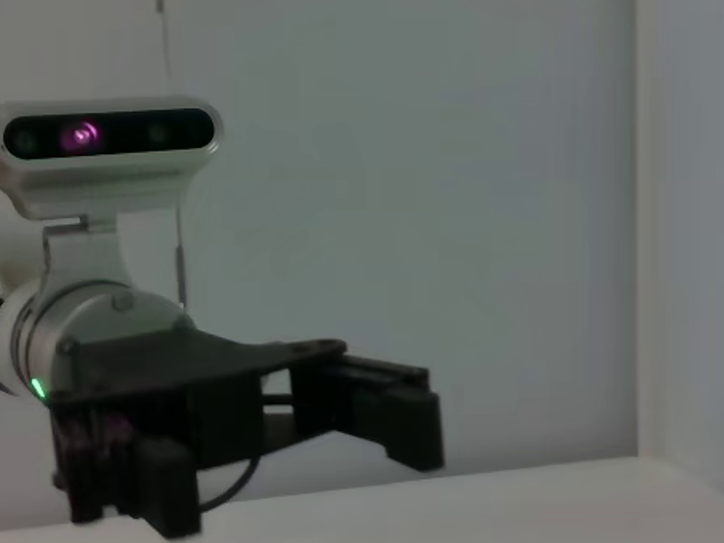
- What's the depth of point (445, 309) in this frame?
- The camera is 77.4 cm from point (445, 309).
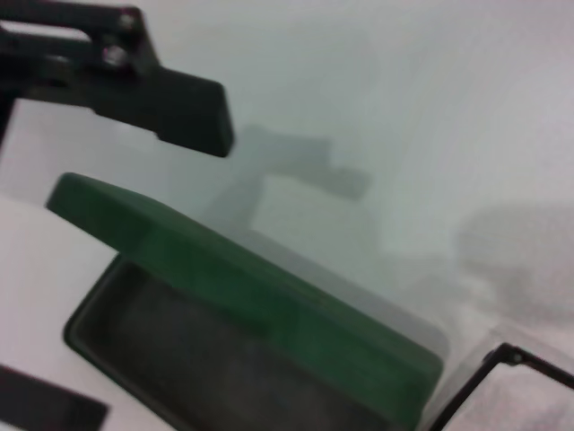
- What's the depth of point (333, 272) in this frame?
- The camera is 27.1 cm from point (333, 272).
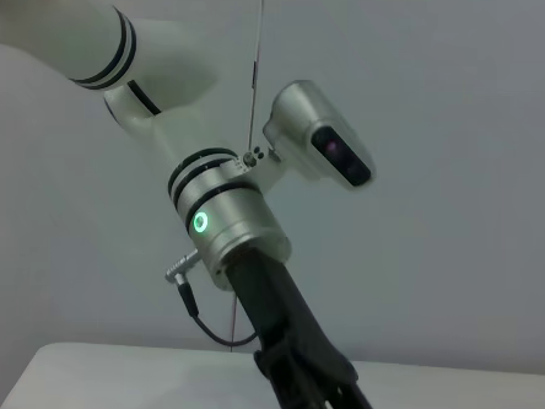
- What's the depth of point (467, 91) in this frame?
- The camera is 75.4 cm from point (467, 91).
